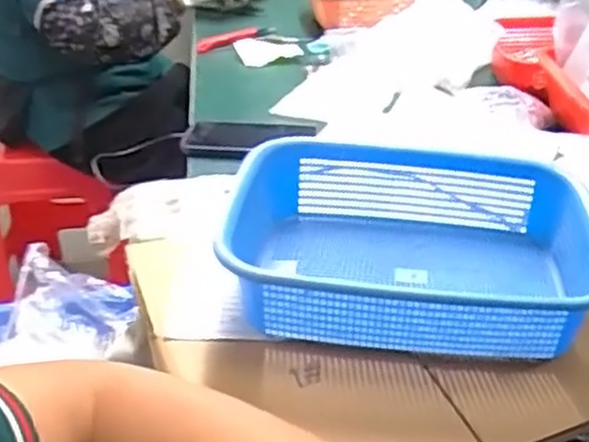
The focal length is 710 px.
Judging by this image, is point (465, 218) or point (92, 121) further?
point (92, 121)

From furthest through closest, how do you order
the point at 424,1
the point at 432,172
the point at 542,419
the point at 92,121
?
the point at 92,121, the point at 424,1, the point at 432,172, the point at 542,419

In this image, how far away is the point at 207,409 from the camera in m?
0.323

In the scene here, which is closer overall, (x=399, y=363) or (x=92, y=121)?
(x=399, y=363)

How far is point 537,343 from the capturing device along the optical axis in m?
0.475

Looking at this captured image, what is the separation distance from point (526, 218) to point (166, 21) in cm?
89.3

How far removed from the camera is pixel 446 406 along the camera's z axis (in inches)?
18.20

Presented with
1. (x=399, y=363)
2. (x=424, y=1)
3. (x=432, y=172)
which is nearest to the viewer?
(x=399, y=363)

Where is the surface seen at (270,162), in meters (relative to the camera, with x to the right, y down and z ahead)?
(-0.019, -0.049, 0.613)

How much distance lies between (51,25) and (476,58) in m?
0.737

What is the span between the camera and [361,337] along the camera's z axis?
0.494 meters

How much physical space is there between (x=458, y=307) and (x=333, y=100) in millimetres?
651

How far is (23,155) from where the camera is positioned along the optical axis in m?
1.521

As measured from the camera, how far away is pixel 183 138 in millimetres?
941

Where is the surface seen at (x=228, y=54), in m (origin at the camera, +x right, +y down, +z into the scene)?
(-0.101, -0.265, 1.176)

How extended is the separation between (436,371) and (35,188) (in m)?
1.193

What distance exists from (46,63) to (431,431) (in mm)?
1167

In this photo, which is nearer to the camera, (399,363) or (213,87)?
(399,363)

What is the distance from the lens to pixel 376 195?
24.81 inches

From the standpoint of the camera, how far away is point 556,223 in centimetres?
57.8

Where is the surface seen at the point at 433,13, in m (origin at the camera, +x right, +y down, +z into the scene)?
(0.210, -0.315, 1.067)

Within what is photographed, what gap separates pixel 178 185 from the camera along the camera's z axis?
2.538ft

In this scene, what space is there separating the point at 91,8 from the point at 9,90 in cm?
29.3
